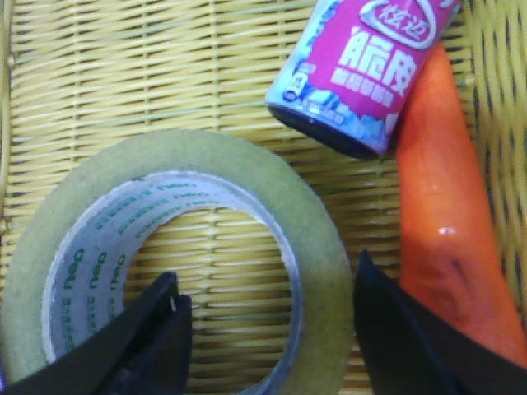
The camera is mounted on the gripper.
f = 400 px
- A person stands across from the camera looking straight at it. To that person, is the tape on the left or right side of the orange carrot?
a. left
b. right
- b. right
- Seen from the camera, which direction should I sweep my arm to get from the orange carrot over to the tape: left or right?
a. right
b. left
- b. left
